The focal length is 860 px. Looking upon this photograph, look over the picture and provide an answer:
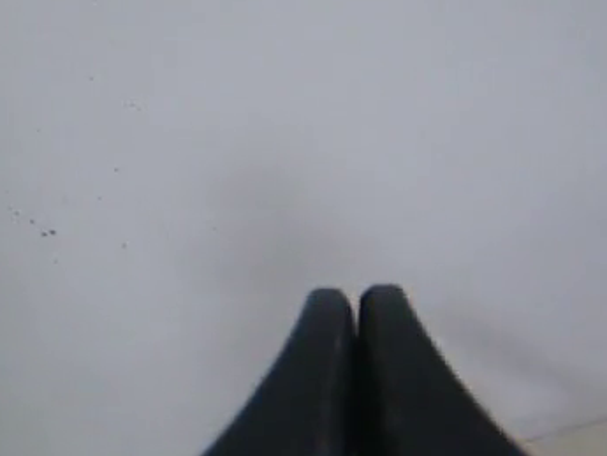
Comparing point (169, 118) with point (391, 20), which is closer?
point (391, 20)

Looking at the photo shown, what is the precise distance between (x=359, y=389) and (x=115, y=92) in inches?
27.02

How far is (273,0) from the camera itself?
68.3cm

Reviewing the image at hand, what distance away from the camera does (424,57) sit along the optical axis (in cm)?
66.6

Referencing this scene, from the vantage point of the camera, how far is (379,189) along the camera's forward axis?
71.7 centimetres

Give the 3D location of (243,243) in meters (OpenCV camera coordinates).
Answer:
(-0.052, 0.013, 0.770)

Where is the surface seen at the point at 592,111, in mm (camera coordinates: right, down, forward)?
(220, -88, 646)

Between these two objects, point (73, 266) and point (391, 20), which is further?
point (73, 266)

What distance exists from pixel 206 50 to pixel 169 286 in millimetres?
221

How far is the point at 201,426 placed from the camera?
0.846 metres

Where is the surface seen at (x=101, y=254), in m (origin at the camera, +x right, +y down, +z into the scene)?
(-0.183, 0.022, 0.812)

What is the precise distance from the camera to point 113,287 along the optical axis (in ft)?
2.691

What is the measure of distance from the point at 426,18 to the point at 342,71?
0.267 ft

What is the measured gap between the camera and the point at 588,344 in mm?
714

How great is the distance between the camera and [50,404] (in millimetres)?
883

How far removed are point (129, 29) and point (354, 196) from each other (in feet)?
0.773

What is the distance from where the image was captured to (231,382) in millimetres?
821

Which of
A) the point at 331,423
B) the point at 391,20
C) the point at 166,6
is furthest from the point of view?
the point at 166,6

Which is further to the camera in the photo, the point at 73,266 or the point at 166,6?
the point at 73,266

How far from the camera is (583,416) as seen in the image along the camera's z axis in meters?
0.737

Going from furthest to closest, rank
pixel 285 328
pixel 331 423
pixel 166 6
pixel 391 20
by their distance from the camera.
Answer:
pixel 285 328
pixel 166 6
pixel 391 20
pixel 331 423

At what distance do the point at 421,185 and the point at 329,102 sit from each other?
10.1cm

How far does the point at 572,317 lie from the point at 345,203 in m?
0.207
